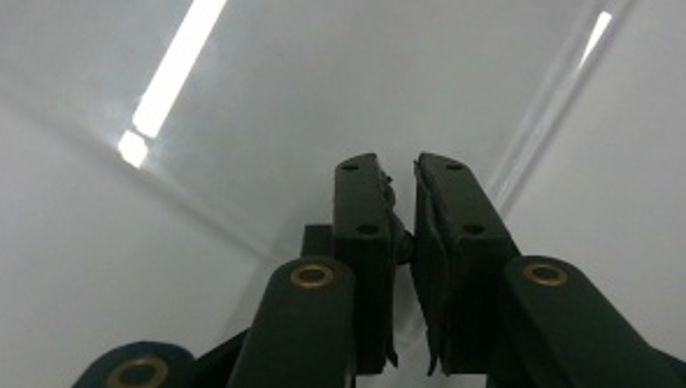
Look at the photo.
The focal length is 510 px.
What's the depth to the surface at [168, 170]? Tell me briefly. Roughly 15.3 cm from the viewpoint.
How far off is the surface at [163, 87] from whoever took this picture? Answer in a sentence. The camera is 15.3 cm from the surface at [163, 87].
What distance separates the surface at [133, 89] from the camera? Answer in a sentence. It's roughly 15.2 cm from the lens.
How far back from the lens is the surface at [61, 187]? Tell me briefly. Approximately 14.9 cm.
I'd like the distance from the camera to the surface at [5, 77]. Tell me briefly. Around 14.8 cm.
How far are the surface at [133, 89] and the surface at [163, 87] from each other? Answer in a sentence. My estimate is 0.9 cm.
